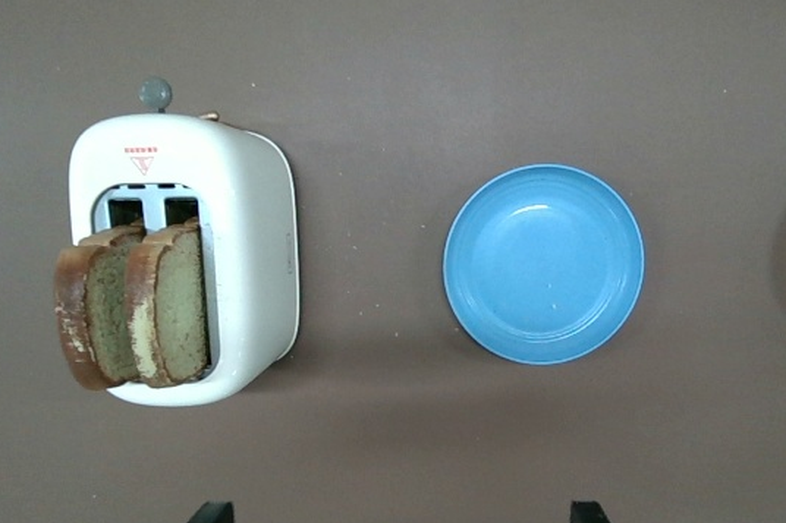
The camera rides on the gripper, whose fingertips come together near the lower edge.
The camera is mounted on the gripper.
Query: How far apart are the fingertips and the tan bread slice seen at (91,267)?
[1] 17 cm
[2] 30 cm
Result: 2
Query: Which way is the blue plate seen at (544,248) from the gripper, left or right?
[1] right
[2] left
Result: 1
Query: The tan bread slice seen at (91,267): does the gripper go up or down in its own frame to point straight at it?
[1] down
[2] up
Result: 2
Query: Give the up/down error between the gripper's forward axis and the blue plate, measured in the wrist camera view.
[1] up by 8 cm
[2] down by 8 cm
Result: 1
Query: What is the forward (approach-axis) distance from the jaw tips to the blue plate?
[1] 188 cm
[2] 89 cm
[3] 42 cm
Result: 3
